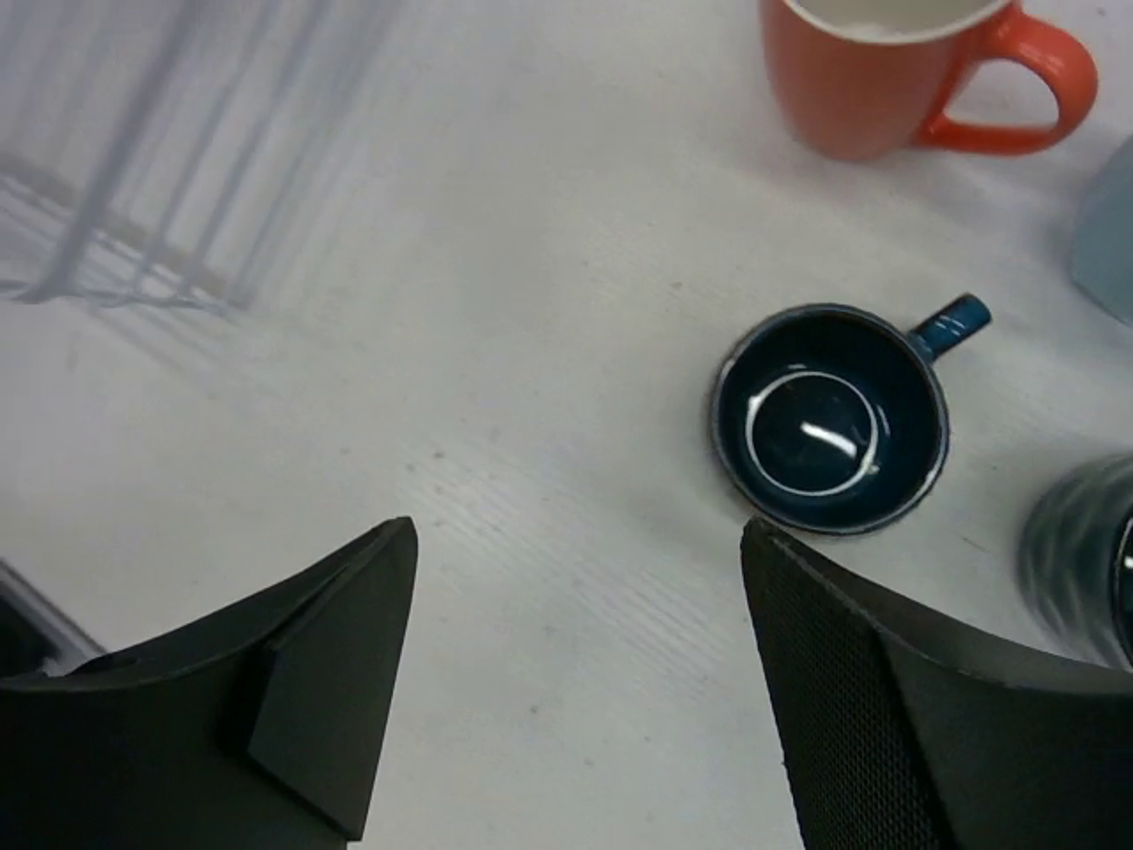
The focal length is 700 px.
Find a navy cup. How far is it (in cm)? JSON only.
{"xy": [827, 425], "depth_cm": 27.8}
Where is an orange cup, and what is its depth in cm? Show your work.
Pixel: (863, 92)
Edges: (770, 79), (1096, 79)
Span in the image = 1096 - 770 = 326 px
True span ~ 9.8 cm
Distance = focal length * true span / span in the image = 700 * 9.8 / 326 = 21.0 cm
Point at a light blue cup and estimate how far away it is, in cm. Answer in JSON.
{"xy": [1103, 231], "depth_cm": 22.8}
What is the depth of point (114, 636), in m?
0.36
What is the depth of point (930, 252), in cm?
28.1
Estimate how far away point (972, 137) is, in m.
0.24
